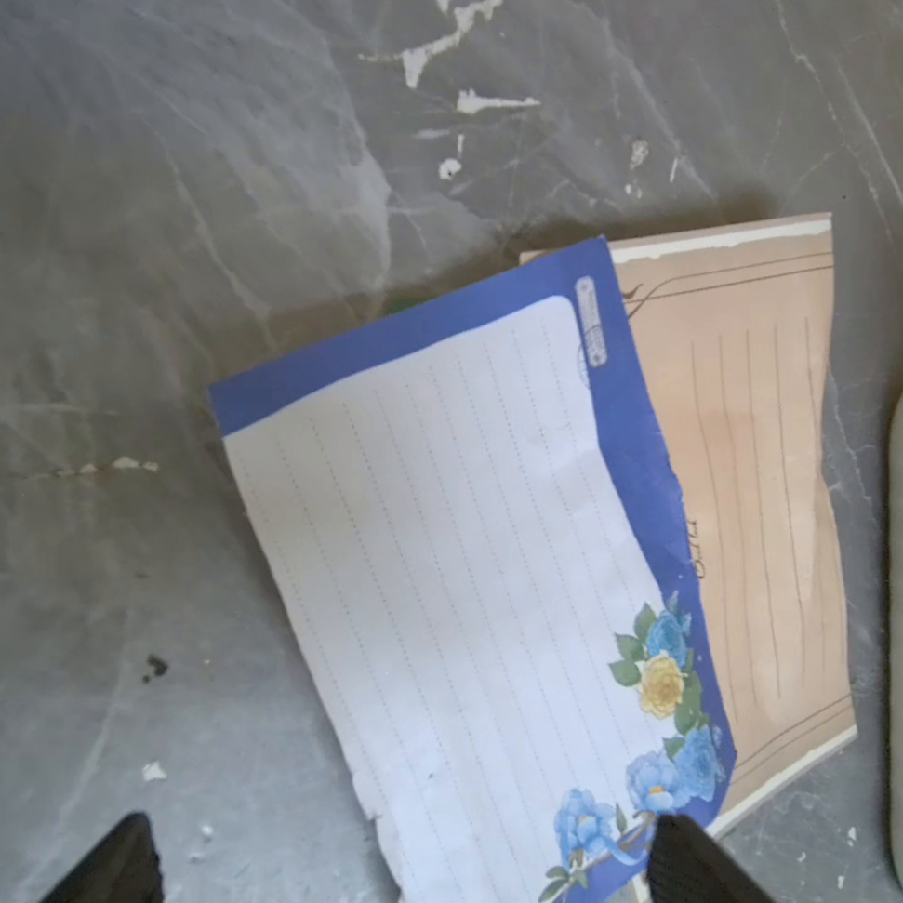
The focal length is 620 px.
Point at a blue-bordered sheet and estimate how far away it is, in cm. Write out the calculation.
Pixel: (450, 461)
Endpoints: (402, 313), (618, 887)
Size in the image = √((618 - 402)² + (887 - 313)²) = 613 px
Actual size ≈ 16.6 cm
Distance from the camera = focal length × actual size / size in the image = 620 × 16.6 / 613 = 16.8 cm
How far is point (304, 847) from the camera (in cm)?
15.1
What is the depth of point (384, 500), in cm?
15.8
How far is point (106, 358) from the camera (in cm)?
13.5
